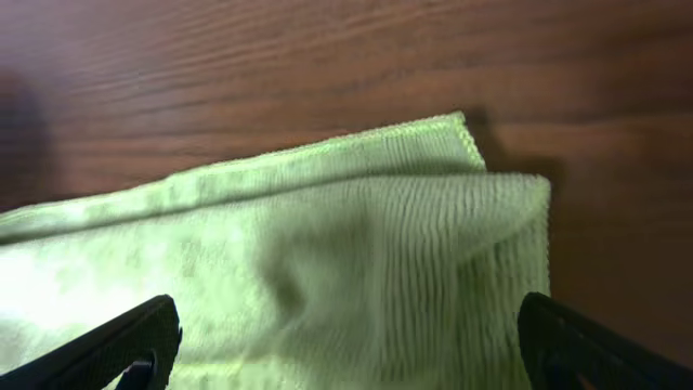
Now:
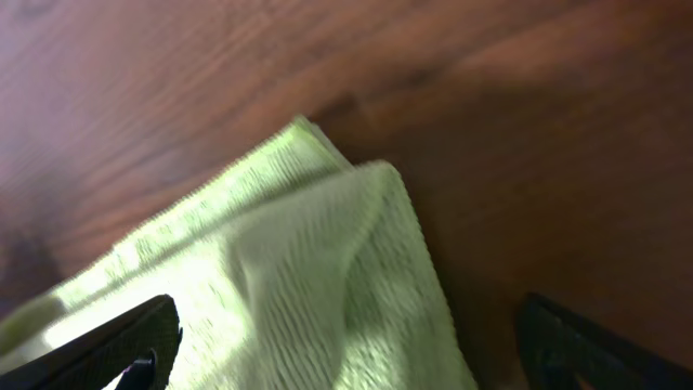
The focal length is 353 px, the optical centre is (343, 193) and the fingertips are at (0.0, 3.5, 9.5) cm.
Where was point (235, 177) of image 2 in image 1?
[340, 148]
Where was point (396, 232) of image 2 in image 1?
[523, 248]
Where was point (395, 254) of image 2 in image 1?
[517, 270]
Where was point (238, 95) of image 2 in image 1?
[366, 70]
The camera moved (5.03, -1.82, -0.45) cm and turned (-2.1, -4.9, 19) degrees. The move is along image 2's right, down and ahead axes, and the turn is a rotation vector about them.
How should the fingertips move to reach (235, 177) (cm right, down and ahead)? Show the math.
In image 1: (340, 148)
Lens distortion: small
Corrected for the turn = (340, 148) rotated by (2.1, 4.9, -19) degrees = (353, 133)
Parallax in x = 353 - 235 = 118 px
Pixels from centre = 353 - 343 = 10 px
Depth = (focal length × move right - pixels from centre × move ahead) / parallax = (353 × 5.03 - 10 × (-0.45)) / 118 = (1775.59 - (-4.5)) / 118 = 1780.09 / 118 = 15.1 cm
Right of the camera = (x - centre x) × depth / focal length = (235 - 343) × 15.1 / 353 = -4.6 cm
Down from the camera = (y - centre y) × depth / focal length = (177 - 193) × 15.1 / 353 = -0.7 cm
From the fingertips = (right, down, depth) - fingertips = (-4.6, -0.7, 15.1) - (0.0, 3.5, 9.5) = (-4.6, -4.2, 5.6) cm
Would the fingertips close on that exact spot? no
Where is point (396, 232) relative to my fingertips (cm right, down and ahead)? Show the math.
In image 1: (523, 248)
Lens distortion: small
Corrected for the turn = (523, 248) rotated by (2.1, 4.9, -19) degrees = (569, 168)
Parallax in x = 569 - 396 = 173 px
Pixels from centre = 569 - 343 = 226 px
Depth = (focal length × move right - pixels from centre × move ahead) / parallax = (353 × 5.03 - 226 × (-0.45)) / 173 = (1775.59 - (-101.7)) / 173 = 1877.29 / 173 = 10.9 cm
Right of the camera = (x - centre x) × depth / focal length = (396 - 343) × 10.9 / 353 = 1.6 cm
Down from the camera = (y - centre y) × depth / focal length = (232 - 193) × 10.9 / 353 = 1.2 cm
From the fingertips = (right, down, depth) - fingertips = (1.6, 1.2, 10.9) - (0.0, 3.5, 9.5) = (1.6, -2.3, 1.4) cm
Would the fingertips close on that exact spot? no
